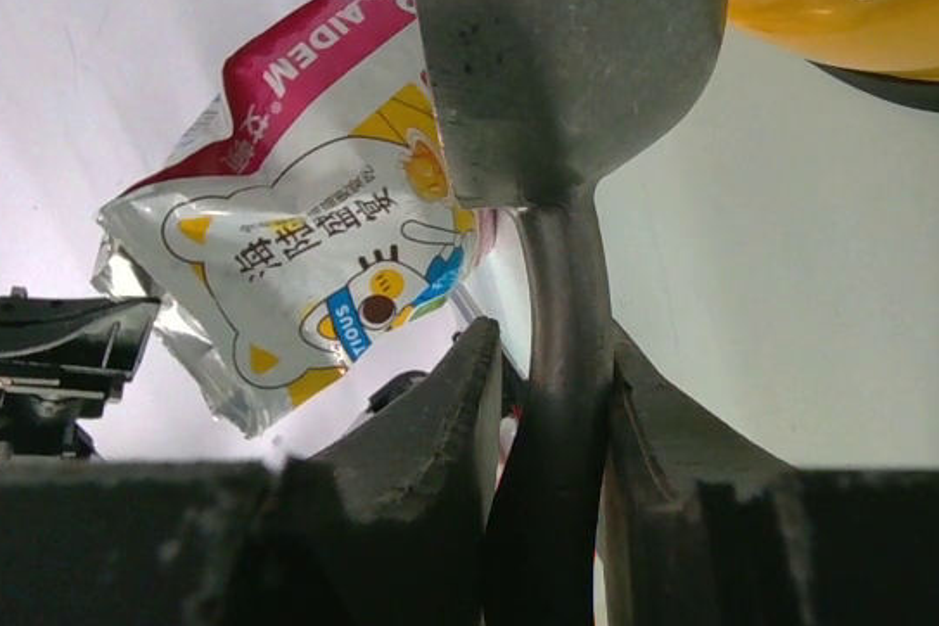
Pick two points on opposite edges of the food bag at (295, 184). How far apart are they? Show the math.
Actual span: about 20.3 cm
Edges: (223, 85), (399, 327)
Span in pixels = sqrt((399 - 223)^2 + (327 - 85)^2) = 299 px
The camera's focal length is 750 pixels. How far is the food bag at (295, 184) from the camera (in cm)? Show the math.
Depth = focal length * actual span / span in pixels = 750 * 20.3 / 299 = 50.9 cm
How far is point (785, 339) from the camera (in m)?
0.27
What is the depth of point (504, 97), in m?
0.09
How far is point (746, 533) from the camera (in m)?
0.04
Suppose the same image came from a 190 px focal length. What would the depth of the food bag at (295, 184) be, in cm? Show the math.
Depth = focal length * actual span / span in pixels = 190 * 20.3 / 299 = 12.9 cm
